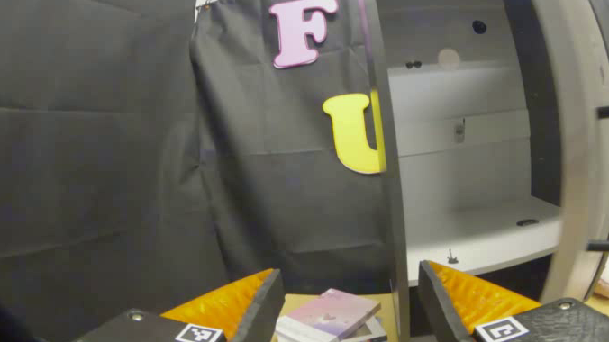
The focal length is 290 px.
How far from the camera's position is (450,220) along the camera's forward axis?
0.58 m

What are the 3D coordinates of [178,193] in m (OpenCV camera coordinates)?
(-0.449, 0.110, 0.968)

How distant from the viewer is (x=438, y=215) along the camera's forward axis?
0.62m

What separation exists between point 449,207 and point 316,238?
55.1 cm

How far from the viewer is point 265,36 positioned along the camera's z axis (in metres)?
1.05

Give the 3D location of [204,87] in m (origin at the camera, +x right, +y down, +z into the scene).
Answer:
(-0.414, -0.360, 1.068)

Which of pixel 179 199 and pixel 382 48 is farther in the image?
pixel 179 199

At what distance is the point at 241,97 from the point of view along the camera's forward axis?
3.487ft

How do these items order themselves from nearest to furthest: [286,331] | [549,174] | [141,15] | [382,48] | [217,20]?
[382,48] → [549,174] → [286,331] → [141,15] → [217,20]

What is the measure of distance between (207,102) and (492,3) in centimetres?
105.7

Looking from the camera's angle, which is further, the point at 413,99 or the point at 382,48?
the point at 413,99

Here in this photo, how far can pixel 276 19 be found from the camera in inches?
40.52

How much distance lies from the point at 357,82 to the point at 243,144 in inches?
19.63

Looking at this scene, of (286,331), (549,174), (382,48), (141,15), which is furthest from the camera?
(141,15)

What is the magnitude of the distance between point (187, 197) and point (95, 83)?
0.55 metres

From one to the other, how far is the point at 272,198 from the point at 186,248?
39.5cm

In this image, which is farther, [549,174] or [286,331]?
[286,331]

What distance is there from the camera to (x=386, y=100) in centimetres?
32.6

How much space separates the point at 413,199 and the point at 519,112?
360 millimetres

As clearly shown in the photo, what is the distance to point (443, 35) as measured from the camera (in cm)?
55.2

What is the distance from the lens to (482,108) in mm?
565

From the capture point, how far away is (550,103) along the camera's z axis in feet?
1.41

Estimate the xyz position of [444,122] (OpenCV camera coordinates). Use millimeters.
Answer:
(318, -116, 592)
